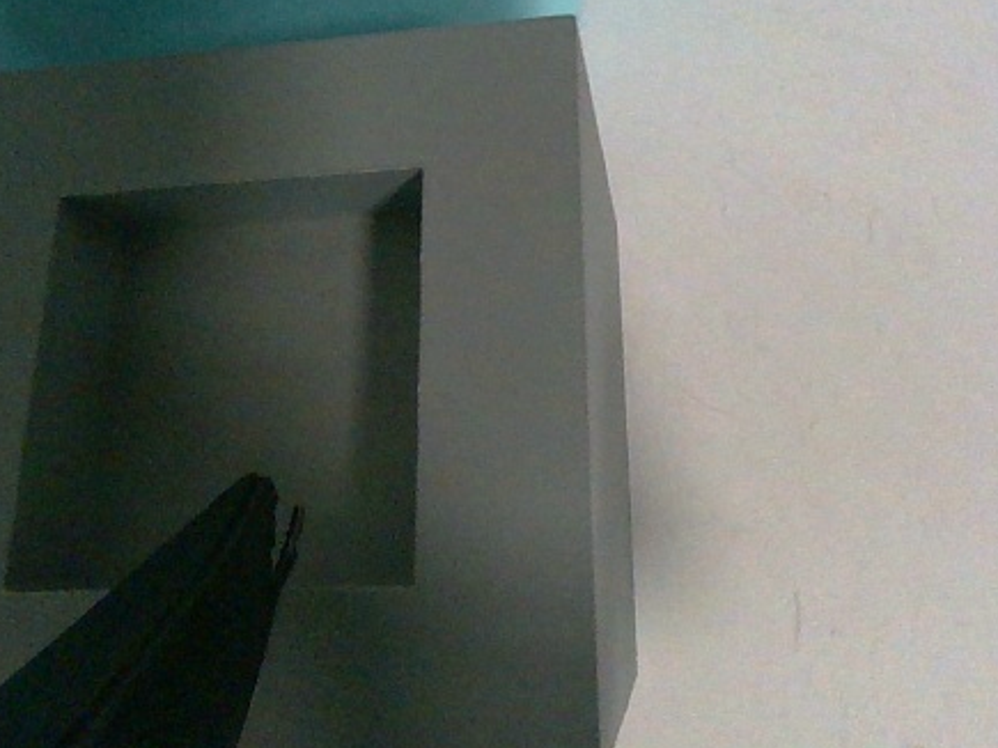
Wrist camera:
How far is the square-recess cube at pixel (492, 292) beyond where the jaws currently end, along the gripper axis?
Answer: 2.0 centimeters
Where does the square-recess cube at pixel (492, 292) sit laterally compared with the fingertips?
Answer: 1.3 centimeters left
